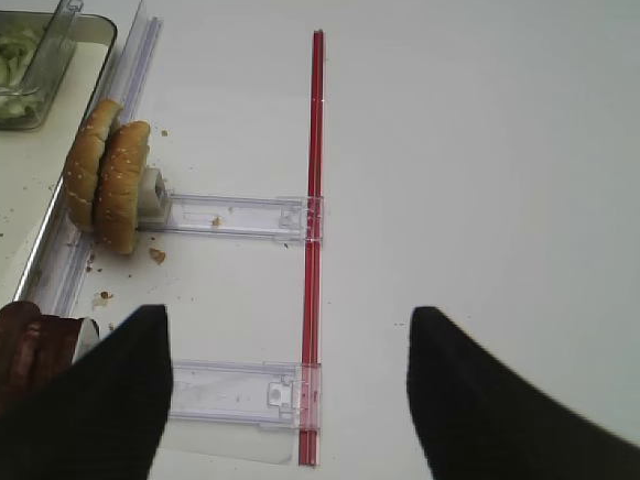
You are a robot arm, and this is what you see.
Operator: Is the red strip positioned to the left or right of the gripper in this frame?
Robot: right
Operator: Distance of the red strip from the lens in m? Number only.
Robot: 0.390
